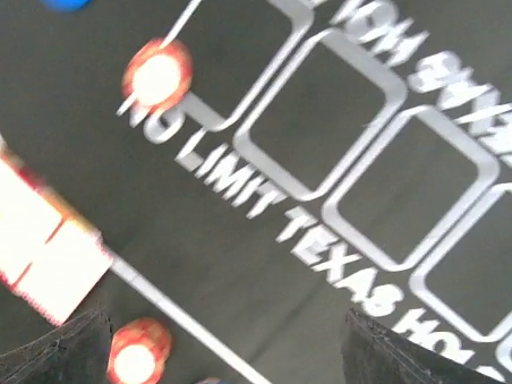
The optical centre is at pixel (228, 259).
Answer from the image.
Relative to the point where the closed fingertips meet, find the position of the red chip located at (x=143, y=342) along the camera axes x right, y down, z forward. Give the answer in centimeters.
(-5.8, 3.8, 16.0)

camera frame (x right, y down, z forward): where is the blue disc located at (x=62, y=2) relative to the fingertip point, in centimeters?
(-11.4, -19.9, 15.8)

